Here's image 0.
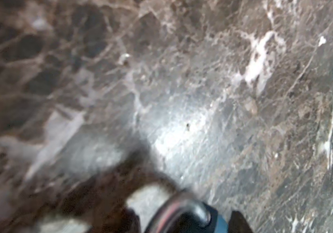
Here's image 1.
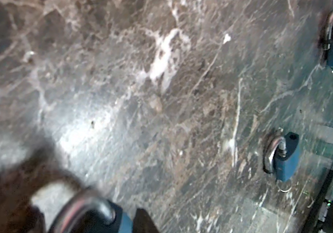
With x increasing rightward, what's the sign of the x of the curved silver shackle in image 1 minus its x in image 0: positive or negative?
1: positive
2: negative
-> 2
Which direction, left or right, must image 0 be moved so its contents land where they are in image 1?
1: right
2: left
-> 2
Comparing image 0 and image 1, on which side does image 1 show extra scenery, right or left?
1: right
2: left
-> 1
